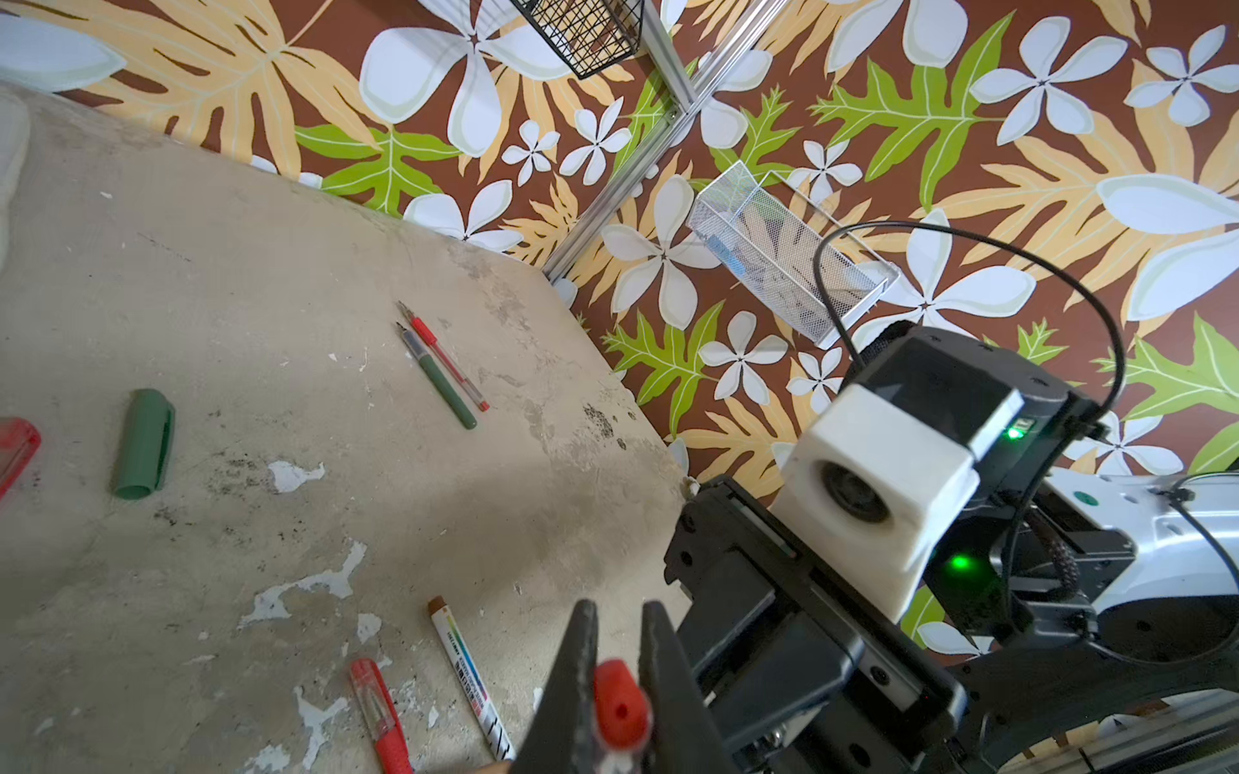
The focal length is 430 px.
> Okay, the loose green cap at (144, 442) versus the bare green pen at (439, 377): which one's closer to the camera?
The loose green cap, it seems.
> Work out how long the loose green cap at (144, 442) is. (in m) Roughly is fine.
My estimate is 0.06 meters.
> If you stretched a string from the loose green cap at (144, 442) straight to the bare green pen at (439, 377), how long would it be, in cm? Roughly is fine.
approx 21 centimeters
